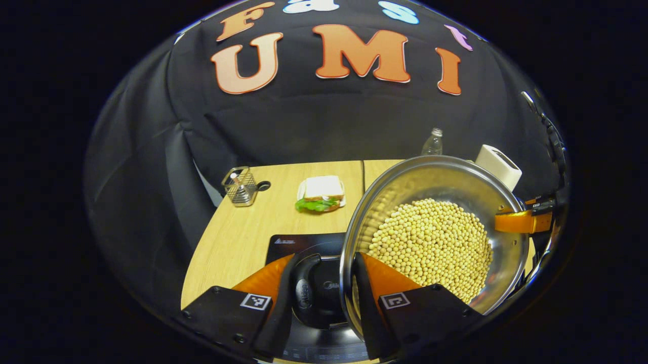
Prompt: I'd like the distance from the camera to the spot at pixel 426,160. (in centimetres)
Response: I'd say 17.8 centimetres.

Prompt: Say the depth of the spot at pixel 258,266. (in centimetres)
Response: 30.0 centimetres.

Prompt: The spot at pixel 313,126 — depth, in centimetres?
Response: The depth is 60.4 centimetres.

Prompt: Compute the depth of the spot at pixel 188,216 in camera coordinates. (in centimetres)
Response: 51.4 centimetres.

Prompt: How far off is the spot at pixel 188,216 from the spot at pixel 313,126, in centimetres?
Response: approx 70.3 centimetres

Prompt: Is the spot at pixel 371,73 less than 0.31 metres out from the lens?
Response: No

